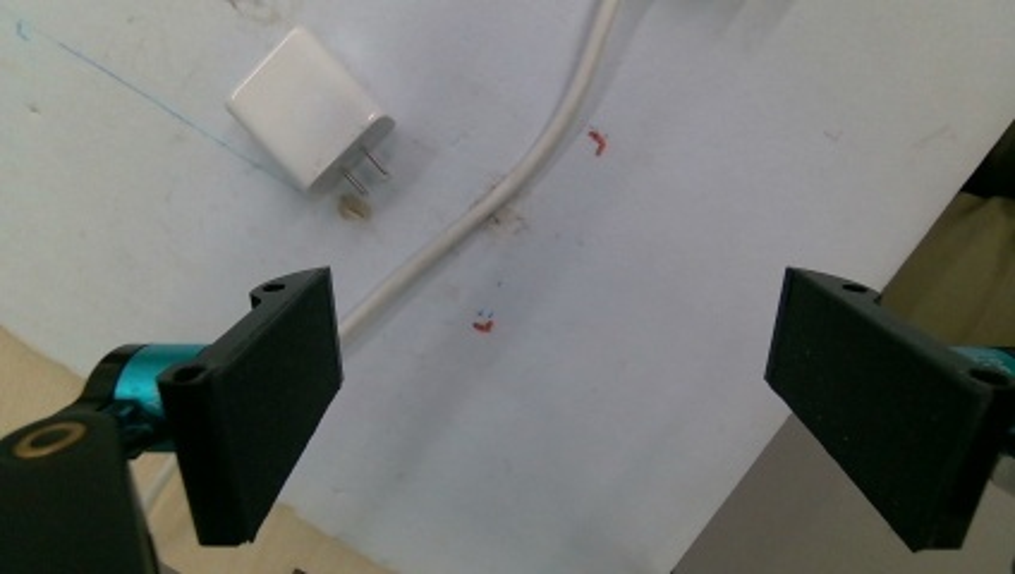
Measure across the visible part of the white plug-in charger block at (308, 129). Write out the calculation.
True size ~ 4.4 cm
Edge pixels: (278, 159), (358, 84)
Apparent size = sqrt((358 - 278)**2 + (159 - 84)**2) = 110 px
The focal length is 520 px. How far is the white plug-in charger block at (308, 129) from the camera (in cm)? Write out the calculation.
Distance = focal length * true size / apparent size = 520 * 4.4 / 110 = 20.8 cm
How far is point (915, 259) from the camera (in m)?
0.35
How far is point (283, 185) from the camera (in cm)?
23.5
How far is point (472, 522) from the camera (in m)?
0.25
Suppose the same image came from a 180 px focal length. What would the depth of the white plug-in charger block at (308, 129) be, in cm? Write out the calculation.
Distance = focal length * true size / apparent size = 180 * 4.4 / 110 = 7.2 cm
